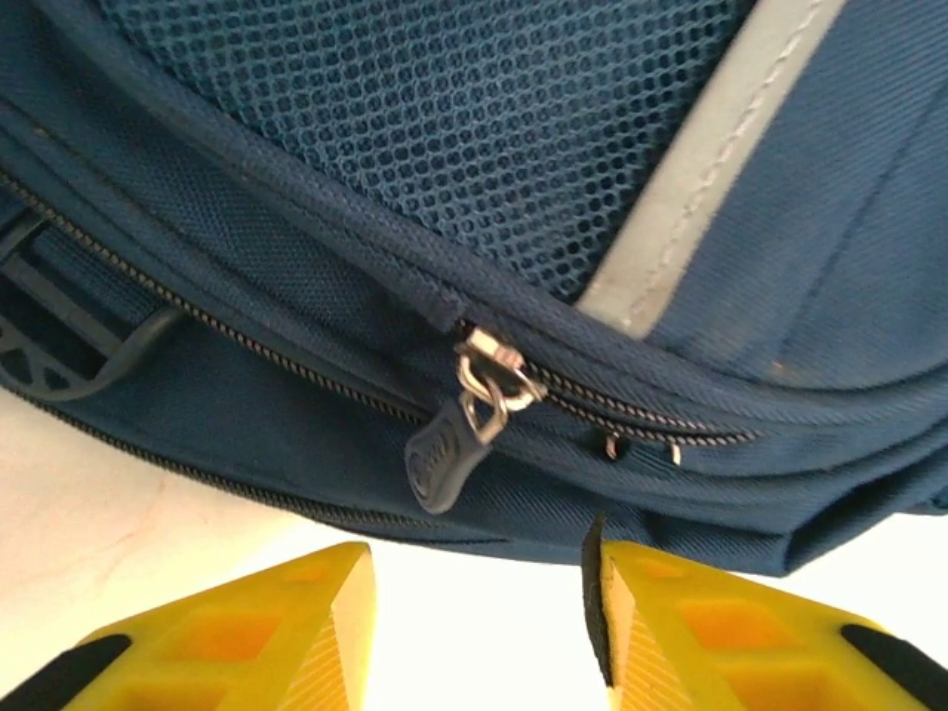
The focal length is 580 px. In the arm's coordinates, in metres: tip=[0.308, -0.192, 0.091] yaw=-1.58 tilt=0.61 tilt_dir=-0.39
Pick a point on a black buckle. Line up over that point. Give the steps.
Black buckle: at (61, 354)
Going straight down, the gripper lands at: (460, 541)
Offset right in the picture ≈ -0.076 m
Offset up in the picture ≈ 0.036 m
Picture right, in the arm's axes = (cos(yaw), sin(yaw)) = (cos(-1.58), sin(-1.58)) = (-0.009, -1.000)
Picture up, in the arm's axes = (-sin(yaw), cos(yaw)) = (1.000, -0.009)
Move = offset right * picture right + offset up * picture up = -0.076 * (-0.009, -1.000) + 0.036 * (1.000, -0.009) = (0.037, 0.076) m
Target = tip + move = (0.308, -0.192) + (0.037, 0.076) = (0.345, -0.116) m
Length of the move = sqrt(0.037^2 + 0.076^2) = 0.085 m
Lined up to begin with (within 0.02 m)? 0.085 >= 0.02, so no
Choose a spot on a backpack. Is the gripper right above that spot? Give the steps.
Backpack: at (471, 277)
Going straight down, the gripper lands at: (460, 541)
Offset right in the picture ≈ -0.006 m
Offset up in the picture ≈ 0.042 m
Picture right, in the arm's axes = (cos(yaw), sin(yaw)) = (cos(-1.58), sin(-1.58)) = (-0.009, -1.000)
Picture up, in the arm's axes = (-sin(yaw), cos(yaw)) = (1.000, -0.009)
Move = offset right * picture right + offset up * picture up = -0.006 * (-0.009, -1.000) + 0.042 * (1.000, -0.009) = (0.042, 0.006) m
Target = tip + move = (0.308, -0.192) + (0.042, 0.006) = (0.350, -0.186) m
Length of the move = sqrt(0.042^2 + 0.006^2) = 0.042 m
Lined up (within 0.02 m)? 0.042 >= 0.02, so no
